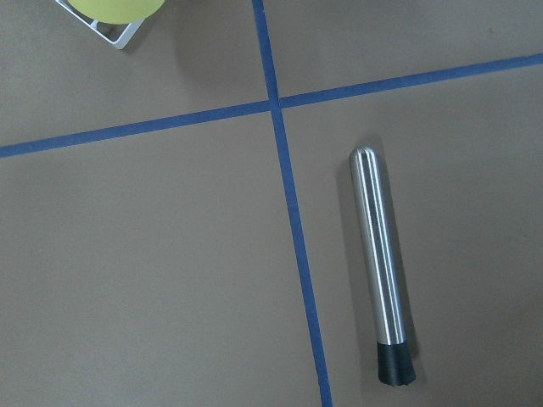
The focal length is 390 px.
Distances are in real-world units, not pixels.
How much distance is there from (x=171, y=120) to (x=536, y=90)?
333 mm

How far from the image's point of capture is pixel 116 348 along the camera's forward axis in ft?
1.184

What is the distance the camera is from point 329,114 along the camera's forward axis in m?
0.357

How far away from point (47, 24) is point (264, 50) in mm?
195

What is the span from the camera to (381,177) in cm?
35.9

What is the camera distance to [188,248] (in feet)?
1.177

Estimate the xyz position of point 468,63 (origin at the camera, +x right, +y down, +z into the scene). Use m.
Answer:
(0.178, -0.129, 0.357)

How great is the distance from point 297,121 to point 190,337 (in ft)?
0.722

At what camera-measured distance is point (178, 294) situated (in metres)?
0.360

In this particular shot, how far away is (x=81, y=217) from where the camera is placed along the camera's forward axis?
0.357 m

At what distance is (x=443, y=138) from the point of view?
35.8 cm

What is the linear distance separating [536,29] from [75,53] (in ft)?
1.368

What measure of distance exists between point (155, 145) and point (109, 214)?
75mm

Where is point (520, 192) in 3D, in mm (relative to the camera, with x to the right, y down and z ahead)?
(228, -13, 361)

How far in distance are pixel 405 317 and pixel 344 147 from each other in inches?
6.52

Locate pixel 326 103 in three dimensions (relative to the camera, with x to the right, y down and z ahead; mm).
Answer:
(49, -93, 356)

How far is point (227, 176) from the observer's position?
357 mm

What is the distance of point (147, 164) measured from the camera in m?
0.356
